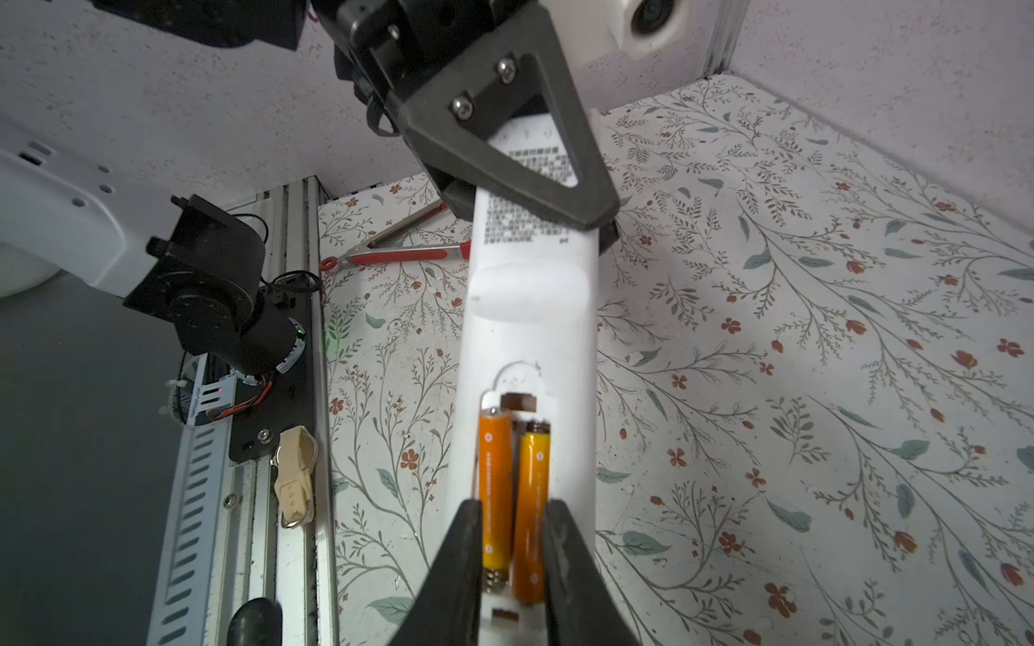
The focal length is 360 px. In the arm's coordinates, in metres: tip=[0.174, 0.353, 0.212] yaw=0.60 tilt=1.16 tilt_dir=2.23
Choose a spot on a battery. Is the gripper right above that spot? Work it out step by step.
Battery: pixel (533, 483)
Going straight down, the gripper lands at: (511, 522)
Gap right in the image ≈ 0.006 m
Gap up in the image ≈ 0.009 m
Image right, in the arm's axes = (cos(yaw), sin(yaw)) = (cos(0.60), sin(0.60)) = (0.825, 0.565)
Image up, in the arm's axes = (-sin(yaw), cos(yaw)) = (-0.565, 0.825)
Move = gap right * image right + gap up * image up = 0.006 * (0.825, 0.565) + 0.009 * (-0.565, 0.825) = (0.000, 0.011) m
Target = tip + move = (0.174, 0.353) + (0.000, 0.011) = (0.174, 0.364) m
Distance to move = sqrt(0.000^2 + 0.011^2) = 0.011 m
Lined up (within 0.02 m)? 0.011 < 0.02, so yes
